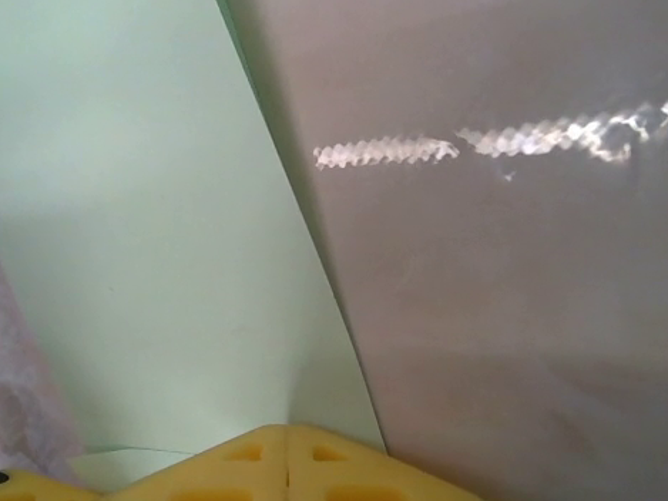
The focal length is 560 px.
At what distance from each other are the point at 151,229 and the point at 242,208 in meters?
0.024

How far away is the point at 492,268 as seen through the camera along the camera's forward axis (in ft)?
0.215

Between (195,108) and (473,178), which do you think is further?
(195,108)

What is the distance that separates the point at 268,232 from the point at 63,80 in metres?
0.055

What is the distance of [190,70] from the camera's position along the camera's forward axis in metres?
0.083

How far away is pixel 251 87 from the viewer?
7.7cm

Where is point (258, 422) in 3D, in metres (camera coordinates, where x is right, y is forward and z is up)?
(-0.013, 0.096, -0.030)

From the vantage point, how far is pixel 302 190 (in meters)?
0.078

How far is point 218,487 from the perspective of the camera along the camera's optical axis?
2.75 inches

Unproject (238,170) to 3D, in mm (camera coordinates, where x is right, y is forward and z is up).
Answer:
(-14, 83, 12)

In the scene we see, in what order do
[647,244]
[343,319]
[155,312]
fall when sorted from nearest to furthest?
[647,244], [343,319], [155,312]

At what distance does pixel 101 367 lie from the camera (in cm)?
12.3

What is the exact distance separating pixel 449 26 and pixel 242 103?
1.25 inches

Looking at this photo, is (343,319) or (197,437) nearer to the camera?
(343,319)

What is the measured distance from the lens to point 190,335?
0.330ft

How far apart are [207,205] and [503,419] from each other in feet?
0.174

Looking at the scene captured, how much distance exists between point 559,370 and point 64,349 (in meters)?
0.113

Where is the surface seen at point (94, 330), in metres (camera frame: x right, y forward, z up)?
(-0.053, 0.120, -0.018)

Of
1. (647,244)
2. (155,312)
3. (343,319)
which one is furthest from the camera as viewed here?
(155,312)

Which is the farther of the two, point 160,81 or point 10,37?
point 10,37

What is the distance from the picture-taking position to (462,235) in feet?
0.218

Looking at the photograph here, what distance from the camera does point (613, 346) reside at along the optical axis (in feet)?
0.198

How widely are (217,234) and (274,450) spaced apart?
1.35 inches
